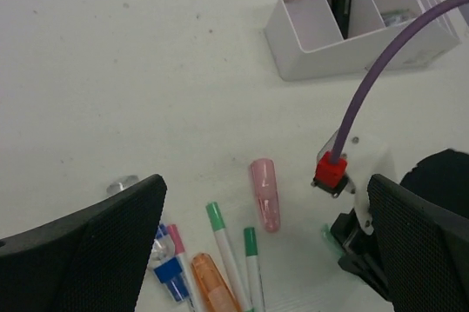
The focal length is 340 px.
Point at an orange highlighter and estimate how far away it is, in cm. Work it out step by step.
Position in the image: (222, 305)
Edge pixels: (205, 300), (228, 290)
Size in pixels = √((228 − 205)² + (300 − 290)²) = 25 px
True size ≈ 2.4 cm
Distance from the camera = focal length × true size ÷ size in pixels = 340 × 2.4 ÷ 25 = 32.6 cm
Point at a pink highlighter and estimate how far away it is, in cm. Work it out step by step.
Position in the image: (263, 174)
Edge pixels: (260, 159), (272, 231)
Size in pixels = √((272 − 260)² + (231 − 159)²) = 73 px
True size ≈ 8.4 cm
Distance from the camera = focal length × true size ÷ size in pixels = 340 × 8.4 ÷ 73 = 39.1 cm
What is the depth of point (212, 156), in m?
0.395
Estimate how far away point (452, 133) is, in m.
0.551
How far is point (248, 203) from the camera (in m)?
0.390
